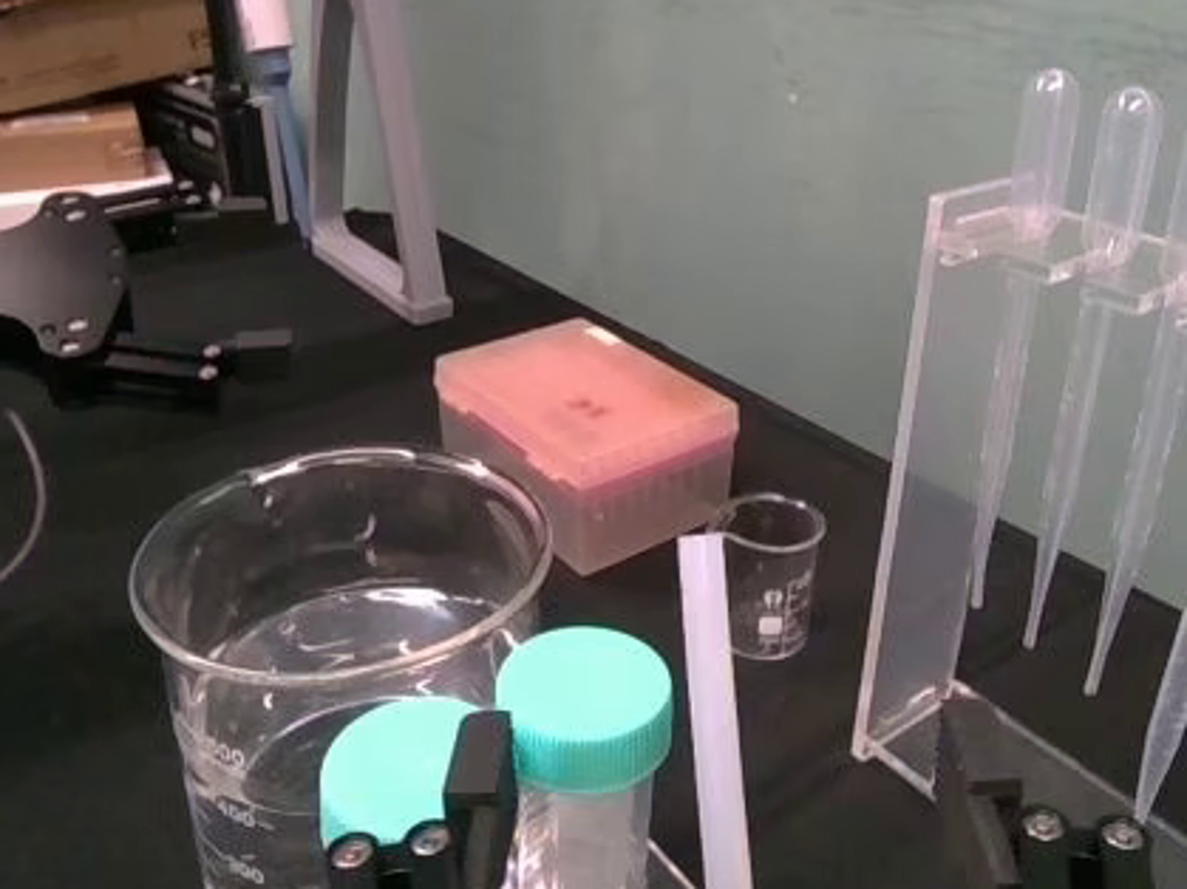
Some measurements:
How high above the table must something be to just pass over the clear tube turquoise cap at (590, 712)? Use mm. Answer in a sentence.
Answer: Its top is 124 millimetres up.
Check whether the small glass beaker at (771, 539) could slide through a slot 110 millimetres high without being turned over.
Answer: Yes
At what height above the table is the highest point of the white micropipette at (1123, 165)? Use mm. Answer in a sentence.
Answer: Its top is 217 millimetres up.
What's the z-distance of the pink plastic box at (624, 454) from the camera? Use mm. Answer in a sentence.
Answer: Its depth is about 438 millimetres.
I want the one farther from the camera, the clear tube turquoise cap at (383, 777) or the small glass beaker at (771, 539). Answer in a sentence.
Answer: My answer is the small glass beaker.
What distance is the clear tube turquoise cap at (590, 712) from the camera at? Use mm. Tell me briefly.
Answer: Estimated at 205 millimetres.
